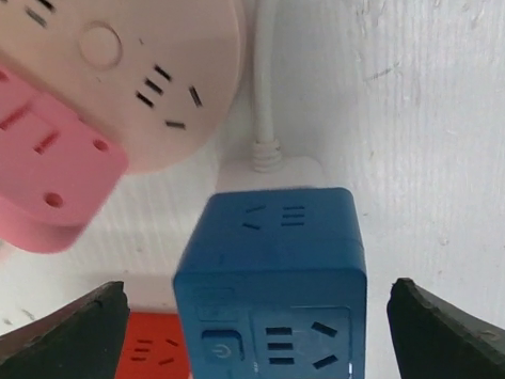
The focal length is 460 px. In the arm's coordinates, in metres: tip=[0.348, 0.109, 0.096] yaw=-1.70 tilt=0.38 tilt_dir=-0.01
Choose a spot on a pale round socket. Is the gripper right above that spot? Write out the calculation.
Pale round socket: at (126, 41)
Going straight down, the gripper lands at: (255, 286)
Error right in the image ≈ -0.047 m
Error up in the image ≈ 0.068 m
Image right, in the arm's axes = (cos(yaw), sin(yaw)) = (cos(-1.70), sin(-1.70)) = (-0.129, -0.992)
Image up, in the arm's axes = (-sin(yaw), cos(yaw)) = (0.992, -0.129)
Move = error right · image right + error up · image up = -0.047 · (-0.129, -0.992) + 0.068 · (0.992, -0.129) = (0.074, 0.038) m
New position = tip + move = (0.348, 0.109) + (0.074, 0.038) = (0.422, 0.147) m
Distance to move = √(0.074² + 0.038²) = 0.083 m
Lined up (within 0.02 m)? 0.083 ≥ 0.02, so no
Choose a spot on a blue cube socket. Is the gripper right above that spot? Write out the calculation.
Blue cube socket: at (271, 275)
Going straight down, the gripper lands at: (255, 286)
Error right in the image ≈ 0.005 m
Error up in the image ≈ 0.014 m
Image right, in the arm's axes = (cos(yaw), sin(yaw)) = (cos(-1.70), sin(-1.70)) = (-0.129, -0.992)
Image up, in the arm's axes = (-sin(yaw), cos(yaw)) = (0.992, -0.129)
Move = error right · image right + error up · image up = 0.005 · (-0.129, -0.992) + 0.014 · (0.992, -0.129) = (0.013, -0.007) m
New position = tip + move = (0.348, 0.109) + (0.013, -0.007) = (0.361, 0.102) m
Distance to move = √(0.013² + (-0.007)²) = 0.015 m
Lined up (within 0.02 m)? 0.015 < 0.02, so yes
